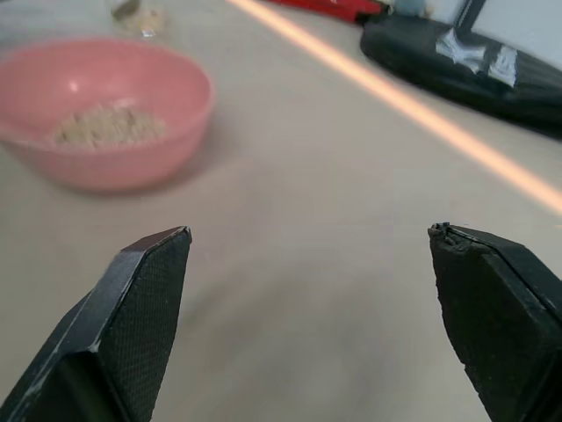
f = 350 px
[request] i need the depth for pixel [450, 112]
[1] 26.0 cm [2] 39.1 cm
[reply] 2
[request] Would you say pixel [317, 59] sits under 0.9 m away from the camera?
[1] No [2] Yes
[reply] 2
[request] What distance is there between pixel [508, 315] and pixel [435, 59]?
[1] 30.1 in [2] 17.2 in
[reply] 2
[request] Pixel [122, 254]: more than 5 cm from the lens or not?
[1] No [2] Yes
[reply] 2
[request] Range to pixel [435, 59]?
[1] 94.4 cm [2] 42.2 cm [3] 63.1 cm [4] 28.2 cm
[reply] 2
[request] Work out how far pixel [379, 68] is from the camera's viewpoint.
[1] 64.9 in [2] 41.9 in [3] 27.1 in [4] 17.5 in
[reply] 4
